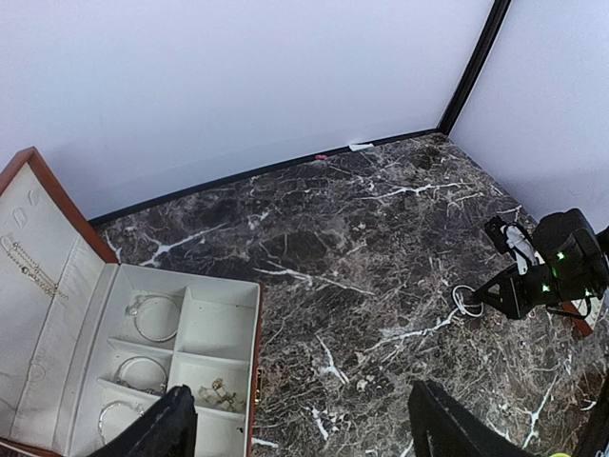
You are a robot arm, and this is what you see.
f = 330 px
How much more remote from the camera is the surface at (387, 111) than the surface at (162, 217)?
(a) 14.3in (b) 8.5in (c) 23.9in
(b)
What's the z-distance of the surface at (343, 217) from the camera?
(a) 20.8in (b) 13.9in
(a)
Checking: how far is the surface at (405, 416) from my camera right now?
(a) 1.6in (b) 6.6in (c) 3.3in (d) 13.2in
(d)
Distance from camera to the surface at (332, 253): does it exceed 12in?
(a) Yes (b) No
(a)
distance from camera to the surface at (491, 118)?
(a) 239.3in (b) 28.8in (c) 118.1in (d) 58.3in
(b)
If you measured straight from the surface at (343, 217) to the surface at (332, 253) with a ruler, what would you get?
(a) 5.1in (b) 3.1in
(b)
Give the 3D distance separating the surface at (162, 217) and the surface at (405, 416).
(a) 33.9in (b) 4.3in (c) 17.1in (d) 8.6in
(c)
How far does the camera sit from the surface at (508, 141)?
(a) 19.6in (b) 28.0in (c) 13.7in
(b)
